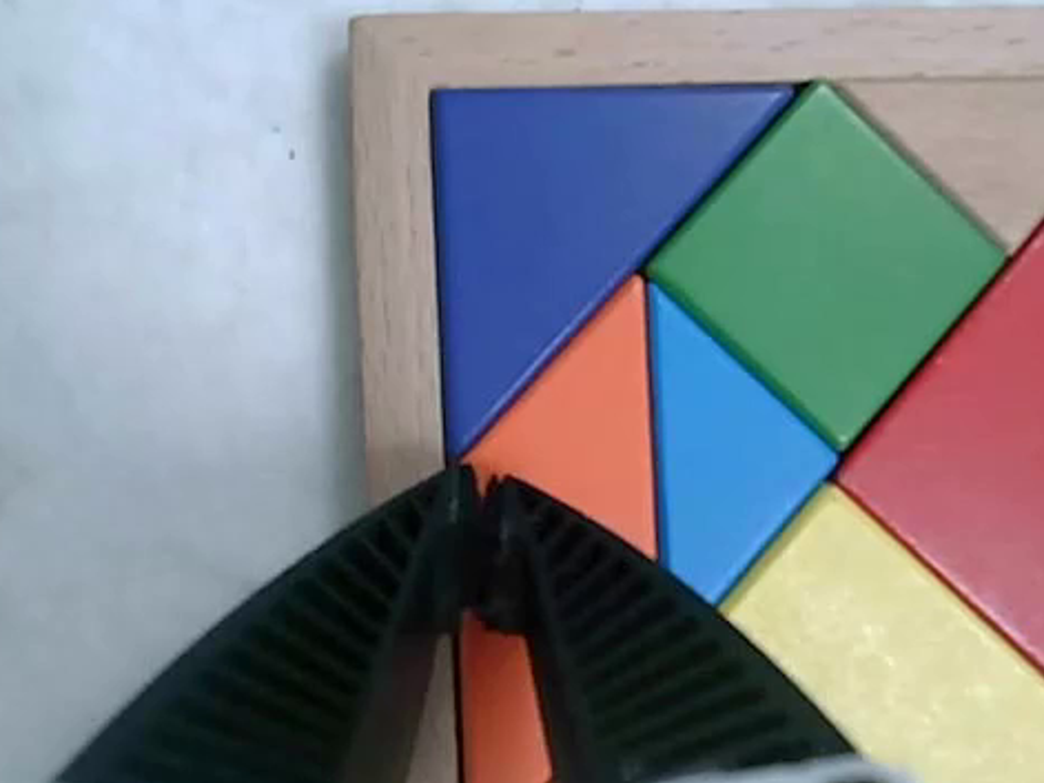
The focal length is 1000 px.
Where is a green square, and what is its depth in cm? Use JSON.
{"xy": [823, 265], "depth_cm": 13.1}
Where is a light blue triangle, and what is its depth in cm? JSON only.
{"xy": [723, 464], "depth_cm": 12.8}
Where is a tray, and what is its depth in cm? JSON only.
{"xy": [391, 285], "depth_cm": 12.7}
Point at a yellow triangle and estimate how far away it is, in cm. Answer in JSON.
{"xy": [912, 664], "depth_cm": 13.1}
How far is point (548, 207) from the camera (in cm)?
12.9
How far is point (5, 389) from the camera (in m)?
0.130
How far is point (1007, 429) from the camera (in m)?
0.133
